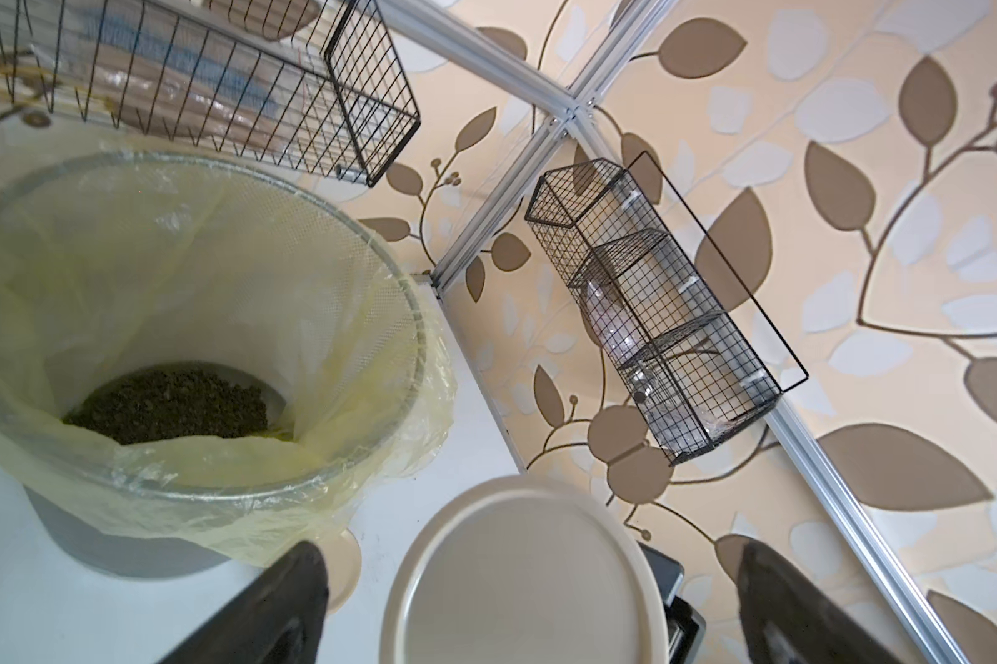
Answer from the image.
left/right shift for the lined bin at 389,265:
Left by 13.6 cm.
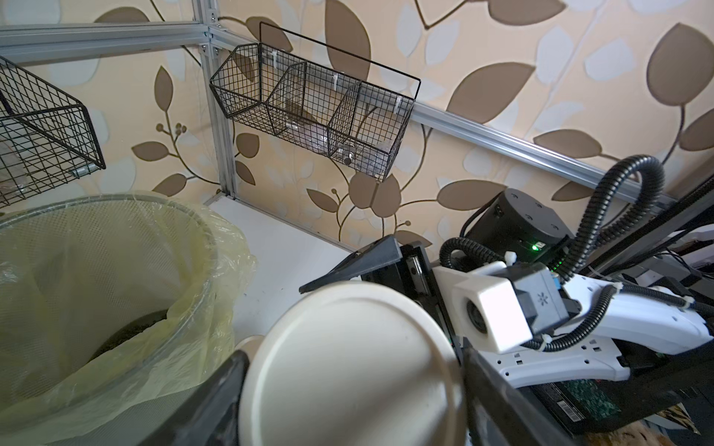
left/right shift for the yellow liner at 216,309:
Left by 16.2 cm.
